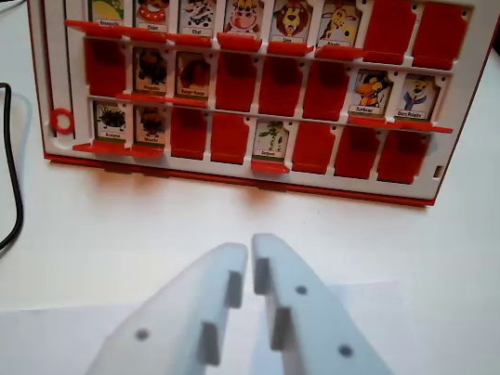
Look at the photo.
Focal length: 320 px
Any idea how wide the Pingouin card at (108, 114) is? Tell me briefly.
About 26 mm, judging by the image.
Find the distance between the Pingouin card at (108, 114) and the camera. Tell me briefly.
Depth: 253 mm.
